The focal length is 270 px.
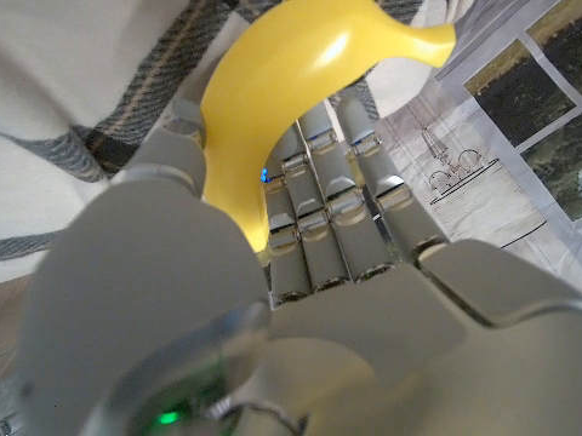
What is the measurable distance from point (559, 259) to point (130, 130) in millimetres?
553

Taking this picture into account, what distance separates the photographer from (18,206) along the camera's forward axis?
0.235m

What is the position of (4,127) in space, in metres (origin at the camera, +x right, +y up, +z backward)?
(-0.150, 0.043, -0.148)

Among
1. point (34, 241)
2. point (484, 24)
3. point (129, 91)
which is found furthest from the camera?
point (484, 24)

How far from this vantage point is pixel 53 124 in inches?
6.48

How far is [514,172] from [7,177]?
22.59 inches

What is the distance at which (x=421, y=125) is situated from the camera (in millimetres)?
453

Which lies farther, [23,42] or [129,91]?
[129,91]

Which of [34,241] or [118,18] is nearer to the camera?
[118,18]

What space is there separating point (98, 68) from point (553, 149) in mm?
525

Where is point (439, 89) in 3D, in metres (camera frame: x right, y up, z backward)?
(0.244, 0.194, -0.437)

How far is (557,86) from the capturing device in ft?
1.195

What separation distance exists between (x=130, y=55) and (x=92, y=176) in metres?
0.086

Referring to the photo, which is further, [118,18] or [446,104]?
[446,104]

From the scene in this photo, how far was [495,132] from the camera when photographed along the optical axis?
40.2 centimetres

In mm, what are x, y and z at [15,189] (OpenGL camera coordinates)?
(-214, 20, -219)

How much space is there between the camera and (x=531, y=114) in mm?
380

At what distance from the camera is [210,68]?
0.220 metres

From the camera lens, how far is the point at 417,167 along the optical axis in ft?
1.516

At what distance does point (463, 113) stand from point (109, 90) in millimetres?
466

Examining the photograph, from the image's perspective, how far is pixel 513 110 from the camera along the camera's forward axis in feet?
1.278

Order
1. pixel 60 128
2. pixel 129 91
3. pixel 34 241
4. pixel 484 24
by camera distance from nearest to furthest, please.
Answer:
pixel 60 128 < pixel 129 91 < pixel 34 241 < pixel 484 24

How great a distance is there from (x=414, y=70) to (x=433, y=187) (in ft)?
0.781
